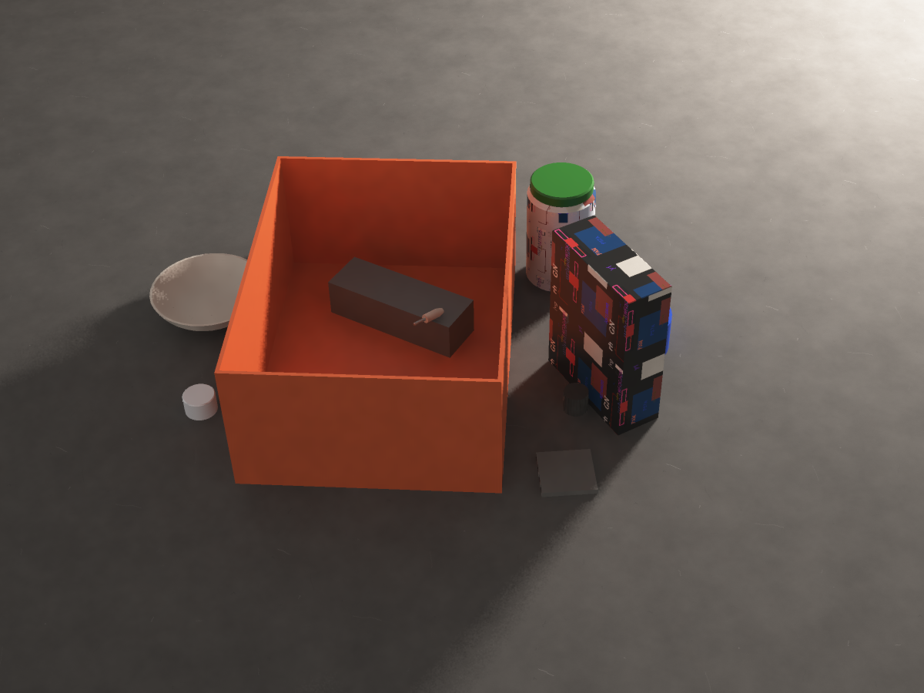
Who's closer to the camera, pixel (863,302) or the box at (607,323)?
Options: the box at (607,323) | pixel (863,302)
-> the box at (607,323)
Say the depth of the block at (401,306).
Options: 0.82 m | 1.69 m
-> 1.69 m
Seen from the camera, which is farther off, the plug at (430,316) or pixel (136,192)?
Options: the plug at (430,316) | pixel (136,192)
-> pixel (136,192)
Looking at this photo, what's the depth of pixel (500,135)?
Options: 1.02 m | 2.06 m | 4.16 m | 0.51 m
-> 2.06 m
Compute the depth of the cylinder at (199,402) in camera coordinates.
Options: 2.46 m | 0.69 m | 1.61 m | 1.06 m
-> 1.61 m
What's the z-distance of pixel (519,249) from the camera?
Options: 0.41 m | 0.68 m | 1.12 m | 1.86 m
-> 1.86 m
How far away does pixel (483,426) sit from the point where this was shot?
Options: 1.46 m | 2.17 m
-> 1.46 m
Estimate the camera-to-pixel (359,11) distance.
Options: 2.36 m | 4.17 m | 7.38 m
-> 2.36 m
